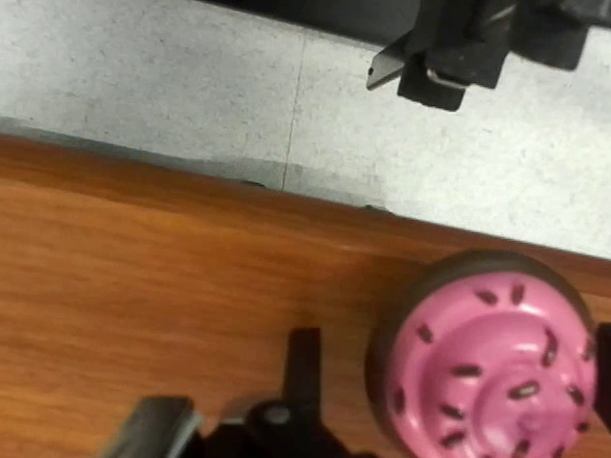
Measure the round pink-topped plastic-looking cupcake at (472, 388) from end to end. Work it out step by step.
Physical size ~ 4.7 cm
Edge pixels: (415, 455), (566, 281)
Size in pixels = sqrt((566 - 415)**2 + (455 - 281)**2) = 230 px
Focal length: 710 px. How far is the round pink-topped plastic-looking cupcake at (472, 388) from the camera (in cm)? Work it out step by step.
Depth = focal length * physical size / size in pixels = 710 * 4.7 / 230 = 14.5 cm
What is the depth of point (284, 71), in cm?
88.5
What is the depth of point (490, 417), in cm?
13.7
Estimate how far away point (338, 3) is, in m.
0.84
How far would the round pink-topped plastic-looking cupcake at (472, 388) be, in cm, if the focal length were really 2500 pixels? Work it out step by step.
Depth = focal length * physical size / size in pixels = 2500 * 4.7 / 230 = 51.1 cm
